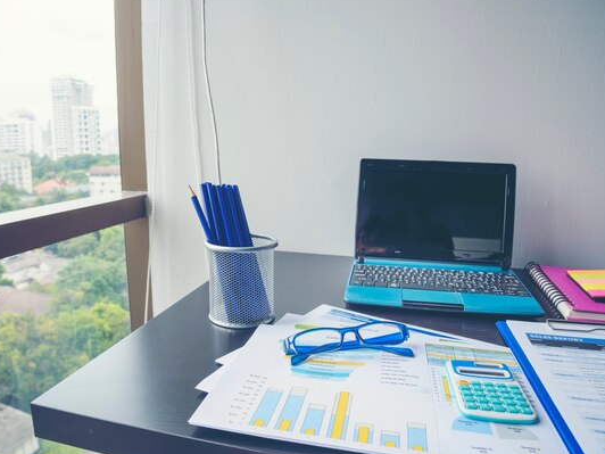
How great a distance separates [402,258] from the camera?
1.00 m

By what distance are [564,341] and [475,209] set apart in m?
0.38

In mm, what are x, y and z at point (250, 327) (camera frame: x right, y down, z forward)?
(-80, 155, 722)

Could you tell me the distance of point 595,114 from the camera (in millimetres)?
1012

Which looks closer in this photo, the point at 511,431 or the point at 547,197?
the point at 511,431

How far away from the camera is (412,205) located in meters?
1.00

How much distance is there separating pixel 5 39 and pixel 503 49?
3.53 feet

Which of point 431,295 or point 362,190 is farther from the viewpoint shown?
point 362,190

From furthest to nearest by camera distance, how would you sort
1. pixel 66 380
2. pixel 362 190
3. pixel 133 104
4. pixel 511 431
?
pixel 133 104
pixel 362 190
pixel 66 380
pixel 511 431

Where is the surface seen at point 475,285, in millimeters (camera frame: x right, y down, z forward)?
(319, 107, 875)

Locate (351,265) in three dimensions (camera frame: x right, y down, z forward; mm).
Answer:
(109, 86, 1048)

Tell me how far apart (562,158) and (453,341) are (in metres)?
0.60

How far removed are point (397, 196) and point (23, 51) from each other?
2.95 ft

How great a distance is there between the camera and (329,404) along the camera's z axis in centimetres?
50

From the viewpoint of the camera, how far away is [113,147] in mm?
1276

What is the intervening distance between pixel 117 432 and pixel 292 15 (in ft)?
3.17

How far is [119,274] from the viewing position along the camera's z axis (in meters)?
1.30

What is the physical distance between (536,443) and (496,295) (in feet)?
1.36

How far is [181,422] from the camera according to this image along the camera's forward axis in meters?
0.48

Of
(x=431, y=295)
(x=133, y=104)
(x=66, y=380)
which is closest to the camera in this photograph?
(x=66, y=380)

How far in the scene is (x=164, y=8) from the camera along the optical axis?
120 cm

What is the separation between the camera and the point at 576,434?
17.6 inches
